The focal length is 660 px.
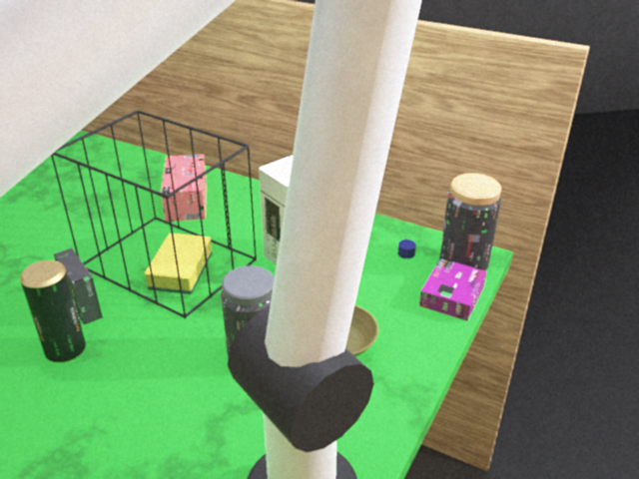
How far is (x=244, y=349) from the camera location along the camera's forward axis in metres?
0.57

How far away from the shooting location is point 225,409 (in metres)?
0.80

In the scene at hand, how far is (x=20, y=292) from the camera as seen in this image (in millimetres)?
982

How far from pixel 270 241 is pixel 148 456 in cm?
38.5

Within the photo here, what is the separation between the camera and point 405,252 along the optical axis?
1.04m

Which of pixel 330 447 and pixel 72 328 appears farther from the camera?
pixel 72 328

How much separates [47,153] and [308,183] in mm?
199

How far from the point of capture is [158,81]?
1644mm

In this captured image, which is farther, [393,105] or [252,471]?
[252,471]

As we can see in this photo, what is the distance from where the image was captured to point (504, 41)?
1188 millimetres

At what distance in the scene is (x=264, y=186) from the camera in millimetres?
972

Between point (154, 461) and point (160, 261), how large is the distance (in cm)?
33.5

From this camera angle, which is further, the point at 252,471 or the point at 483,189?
the point at 483,189

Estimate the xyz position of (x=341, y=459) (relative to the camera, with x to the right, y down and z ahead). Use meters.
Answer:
(0.024, 0.233, 0.701)

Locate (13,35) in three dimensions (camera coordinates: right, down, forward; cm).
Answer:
(-12.8, -8.5, 27.7)

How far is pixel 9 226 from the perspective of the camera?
44.41 inches

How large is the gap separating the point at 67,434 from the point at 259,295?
0.900 ft
